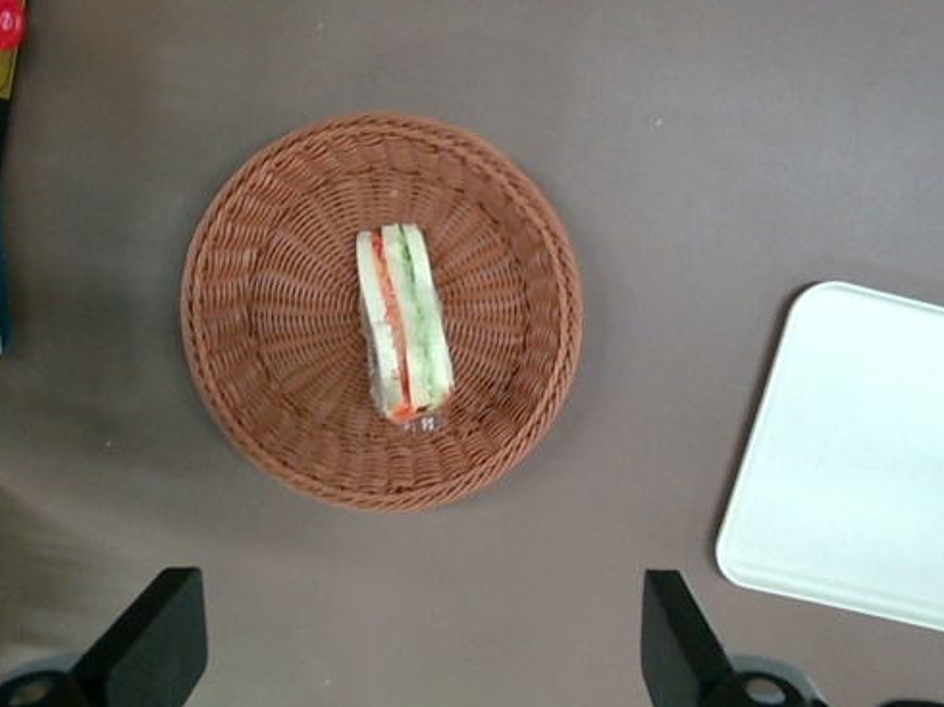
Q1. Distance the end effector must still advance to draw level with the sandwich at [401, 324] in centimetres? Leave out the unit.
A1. 34.6

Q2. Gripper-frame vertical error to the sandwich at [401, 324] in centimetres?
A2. 0.7 up

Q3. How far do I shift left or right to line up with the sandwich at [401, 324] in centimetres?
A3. 4.2 to the left

